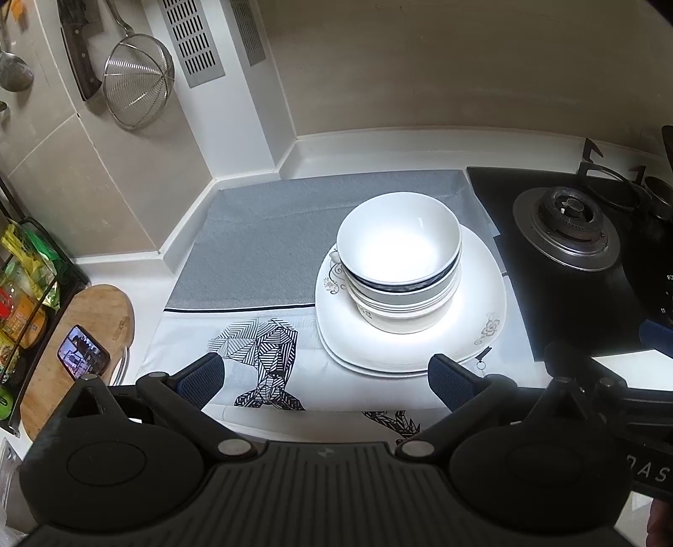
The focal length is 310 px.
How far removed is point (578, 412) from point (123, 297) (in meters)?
0.623

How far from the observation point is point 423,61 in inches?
19.64

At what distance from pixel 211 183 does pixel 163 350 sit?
368 millimetres

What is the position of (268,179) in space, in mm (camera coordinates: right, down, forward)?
(-116, -213, 601)

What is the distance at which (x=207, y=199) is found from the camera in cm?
59.3

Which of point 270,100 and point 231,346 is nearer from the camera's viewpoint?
point 231,346

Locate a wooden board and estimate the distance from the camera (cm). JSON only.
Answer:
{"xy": [97, 324], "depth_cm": 46.3}

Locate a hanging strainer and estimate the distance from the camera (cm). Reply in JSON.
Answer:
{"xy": [139, 80], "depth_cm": 33.1}

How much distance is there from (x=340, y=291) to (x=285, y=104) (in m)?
0.474

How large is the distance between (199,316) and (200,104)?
0.393 m

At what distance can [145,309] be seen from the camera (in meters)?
0.486

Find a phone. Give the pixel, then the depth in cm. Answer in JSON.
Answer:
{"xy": [83, 351], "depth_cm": 41.0}

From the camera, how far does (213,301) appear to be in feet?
1.501

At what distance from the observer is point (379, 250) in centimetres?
31.7

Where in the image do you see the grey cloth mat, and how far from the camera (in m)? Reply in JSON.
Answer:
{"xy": [261, 244], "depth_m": 0.521}

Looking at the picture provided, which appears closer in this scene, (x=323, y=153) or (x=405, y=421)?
(x=405, y=421)

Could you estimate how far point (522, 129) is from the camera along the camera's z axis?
55.3cm

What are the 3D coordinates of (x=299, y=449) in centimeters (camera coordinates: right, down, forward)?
(-0.6, 3.5, 6.1)

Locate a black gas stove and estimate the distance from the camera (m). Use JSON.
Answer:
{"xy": [568, 236], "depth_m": 0.382}

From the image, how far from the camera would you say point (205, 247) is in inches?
21.21

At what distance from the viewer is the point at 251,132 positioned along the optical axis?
53.4 centimetres

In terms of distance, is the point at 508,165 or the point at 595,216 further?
the point at 508,165
